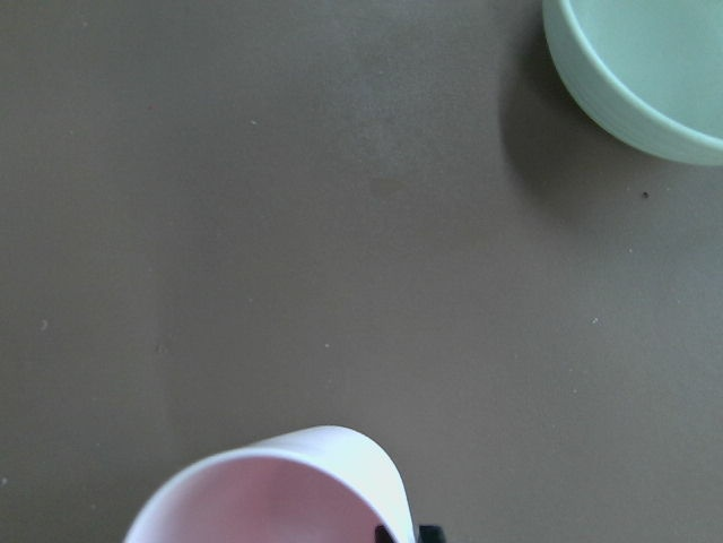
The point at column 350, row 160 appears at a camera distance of 9 in.
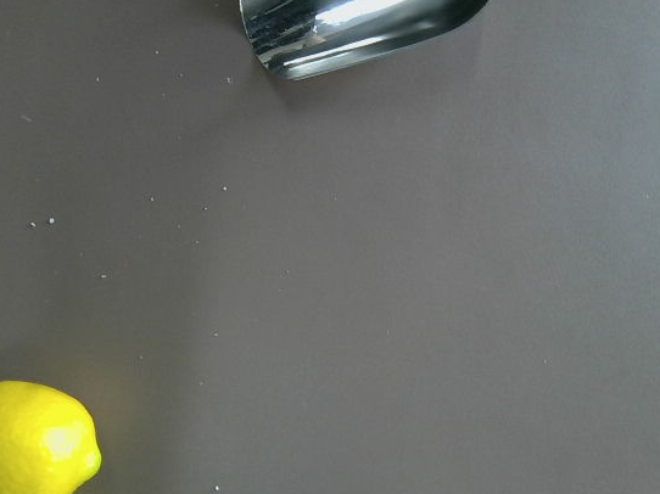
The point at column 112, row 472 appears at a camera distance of 13 in.
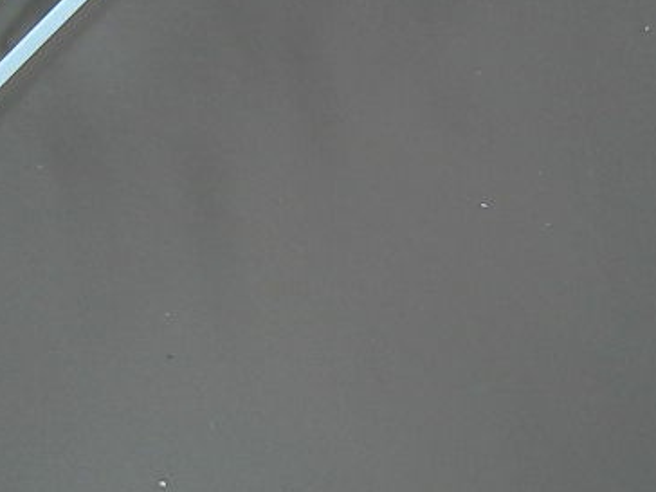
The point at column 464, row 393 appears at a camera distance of 15 in.
